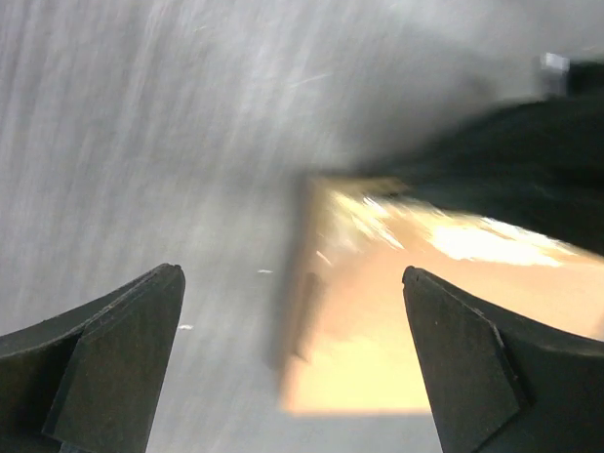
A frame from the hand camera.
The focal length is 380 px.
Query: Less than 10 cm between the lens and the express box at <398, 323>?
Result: no
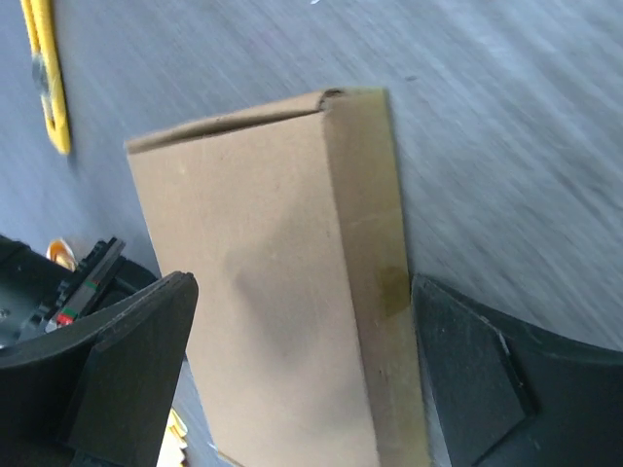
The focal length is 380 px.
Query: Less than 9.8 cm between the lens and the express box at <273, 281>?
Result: no
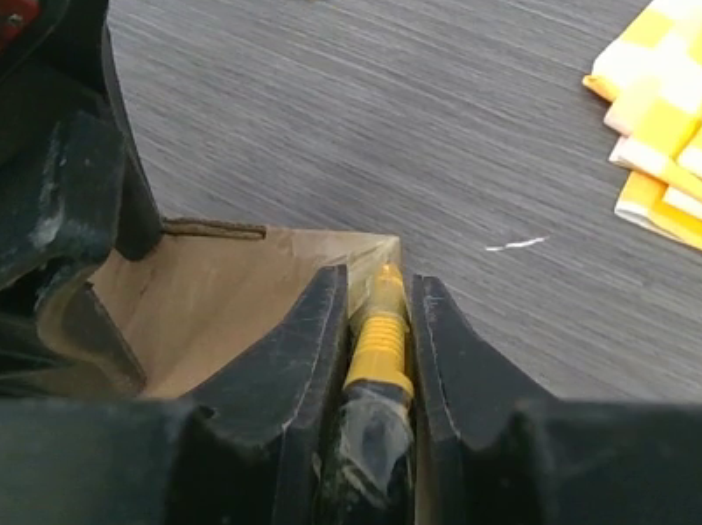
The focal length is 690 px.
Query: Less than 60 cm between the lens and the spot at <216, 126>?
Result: yes
